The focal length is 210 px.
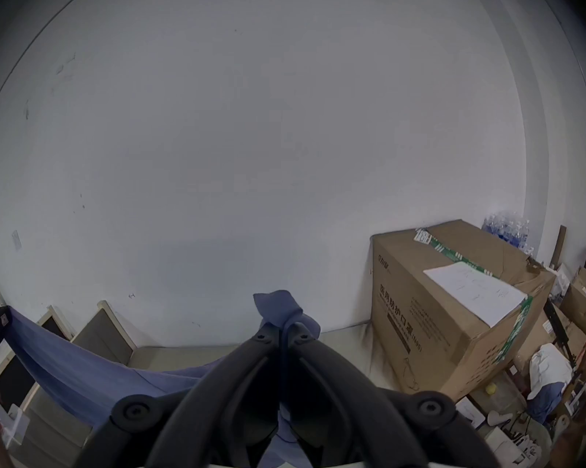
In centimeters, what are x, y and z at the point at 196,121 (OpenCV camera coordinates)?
(-35.0, -42.1, 64.5)

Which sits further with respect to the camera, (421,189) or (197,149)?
(421,189)

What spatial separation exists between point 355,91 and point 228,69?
477mm

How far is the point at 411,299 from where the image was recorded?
57.9cm

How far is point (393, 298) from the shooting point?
2.369ft

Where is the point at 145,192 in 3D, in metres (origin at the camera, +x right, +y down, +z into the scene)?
(-0.610, -0.178, 0.709)

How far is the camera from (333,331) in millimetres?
1003

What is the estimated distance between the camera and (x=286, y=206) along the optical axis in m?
0.784

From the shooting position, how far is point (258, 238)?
0.817 meters

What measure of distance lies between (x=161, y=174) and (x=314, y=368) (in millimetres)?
870

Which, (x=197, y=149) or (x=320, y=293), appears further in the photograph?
(x=320, y=293)

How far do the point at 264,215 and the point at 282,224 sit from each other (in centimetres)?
7.8

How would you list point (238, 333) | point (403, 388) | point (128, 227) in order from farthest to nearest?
point (238, 333) > point (128, 227) > point (403, 388)

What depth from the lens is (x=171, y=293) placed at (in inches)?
34.52

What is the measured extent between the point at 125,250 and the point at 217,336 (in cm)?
65.6

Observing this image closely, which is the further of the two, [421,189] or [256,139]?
[421,189]

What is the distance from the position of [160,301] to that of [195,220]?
0.506 meters

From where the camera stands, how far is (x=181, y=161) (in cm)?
68.8

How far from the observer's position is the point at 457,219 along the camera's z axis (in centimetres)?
85.1

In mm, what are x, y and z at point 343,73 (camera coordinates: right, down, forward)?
(197, -600, 618)

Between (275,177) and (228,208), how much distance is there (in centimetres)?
21.4

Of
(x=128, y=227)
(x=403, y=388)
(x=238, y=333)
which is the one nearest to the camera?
(x=403, y=388)

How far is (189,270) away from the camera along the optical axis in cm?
84.3
